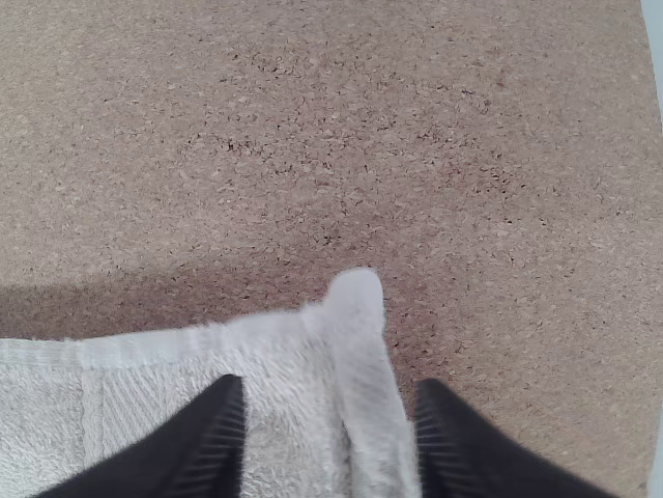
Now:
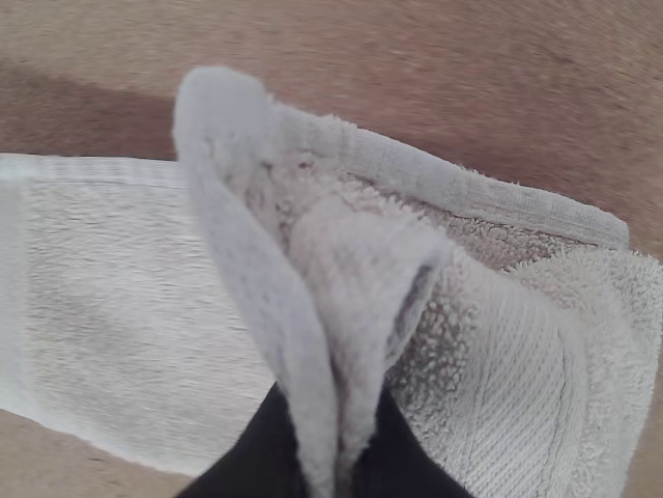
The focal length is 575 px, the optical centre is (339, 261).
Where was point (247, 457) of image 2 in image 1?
on the gripper
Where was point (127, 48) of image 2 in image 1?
out of view
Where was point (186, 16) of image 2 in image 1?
out of view
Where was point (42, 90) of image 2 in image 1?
out of view
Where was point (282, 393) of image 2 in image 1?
on the gripper
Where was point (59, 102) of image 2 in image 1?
out of view
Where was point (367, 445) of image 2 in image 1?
on the gripper
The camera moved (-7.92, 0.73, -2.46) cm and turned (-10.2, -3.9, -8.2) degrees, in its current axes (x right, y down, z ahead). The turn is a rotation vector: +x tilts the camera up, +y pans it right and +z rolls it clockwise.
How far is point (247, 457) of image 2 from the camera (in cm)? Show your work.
Match in image 1: it moves with the camera, so can't triangulate
Depth by eye ≈ 6.2 cm
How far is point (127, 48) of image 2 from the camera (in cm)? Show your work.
Match in image 1: out of view, so can't triangulate
Depth by eye ≈ 17.2 cm
